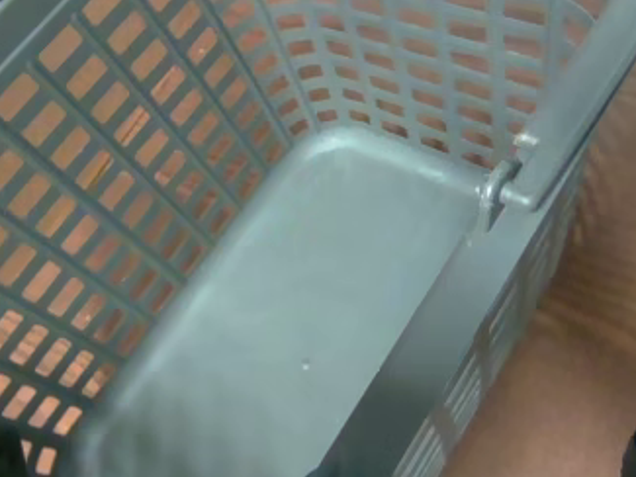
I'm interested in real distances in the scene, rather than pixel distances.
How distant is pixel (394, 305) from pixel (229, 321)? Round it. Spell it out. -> Thirteen centimetres.
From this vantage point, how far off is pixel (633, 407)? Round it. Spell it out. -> Thirty-nine centimetres.
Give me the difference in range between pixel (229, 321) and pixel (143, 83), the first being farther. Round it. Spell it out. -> Nine centimetres.
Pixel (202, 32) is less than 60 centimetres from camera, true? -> Yes.
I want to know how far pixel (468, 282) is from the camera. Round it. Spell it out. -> Seventeen centimetres.
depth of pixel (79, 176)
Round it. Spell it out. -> Thirty-eight centimetres.
